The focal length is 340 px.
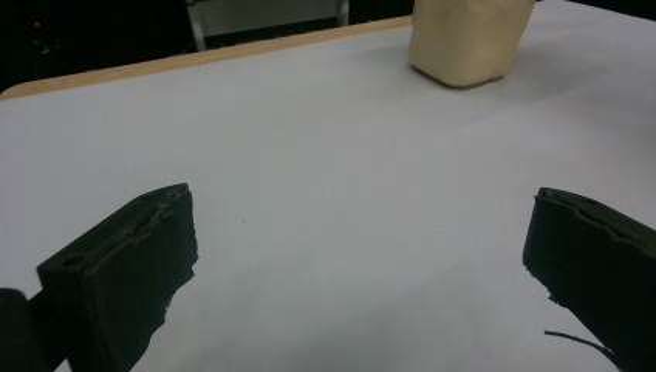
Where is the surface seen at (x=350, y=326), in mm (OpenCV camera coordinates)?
(10, 62, 149)

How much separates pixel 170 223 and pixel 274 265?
0.10 metres

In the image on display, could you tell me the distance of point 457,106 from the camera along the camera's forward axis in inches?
11.59

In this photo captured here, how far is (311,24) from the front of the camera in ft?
5.77

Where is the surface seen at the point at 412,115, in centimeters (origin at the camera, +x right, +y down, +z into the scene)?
(7.1, -6.0, 28.3)

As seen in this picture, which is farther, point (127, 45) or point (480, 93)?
point (127, 45)

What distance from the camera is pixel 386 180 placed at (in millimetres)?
221

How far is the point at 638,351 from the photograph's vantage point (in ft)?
0.21

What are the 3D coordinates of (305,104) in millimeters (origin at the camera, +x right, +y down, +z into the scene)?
(-20, -72, 298)

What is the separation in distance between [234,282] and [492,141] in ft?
0.69

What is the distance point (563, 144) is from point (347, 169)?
16.6cm

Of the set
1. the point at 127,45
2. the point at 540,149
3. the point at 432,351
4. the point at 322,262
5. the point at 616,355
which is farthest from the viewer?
the point at 127,45

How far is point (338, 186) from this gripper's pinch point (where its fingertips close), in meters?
0.10

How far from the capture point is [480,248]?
17.9cm

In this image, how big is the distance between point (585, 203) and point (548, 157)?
189 mm

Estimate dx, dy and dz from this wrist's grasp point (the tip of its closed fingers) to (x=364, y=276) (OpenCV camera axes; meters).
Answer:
(0.008, 0.037, 0.054)

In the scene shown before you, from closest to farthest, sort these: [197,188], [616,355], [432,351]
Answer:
[616,355] < [432,351] < [197,188]

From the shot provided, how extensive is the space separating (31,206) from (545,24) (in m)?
0.60

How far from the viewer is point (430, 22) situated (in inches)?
11.90

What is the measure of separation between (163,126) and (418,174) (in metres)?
0.20

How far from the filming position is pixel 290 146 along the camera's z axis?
25.0cm

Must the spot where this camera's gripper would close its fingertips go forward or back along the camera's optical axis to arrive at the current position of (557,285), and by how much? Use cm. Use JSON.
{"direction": "back", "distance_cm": 3.1}

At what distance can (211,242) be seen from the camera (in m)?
0.18

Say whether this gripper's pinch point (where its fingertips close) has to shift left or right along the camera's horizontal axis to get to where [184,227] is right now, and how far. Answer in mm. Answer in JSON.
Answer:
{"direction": "left", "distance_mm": 44}

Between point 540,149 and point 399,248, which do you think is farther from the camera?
point 540,149

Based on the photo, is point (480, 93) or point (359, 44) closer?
point (480, 93)

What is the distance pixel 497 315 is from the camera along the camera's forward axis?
152 mm
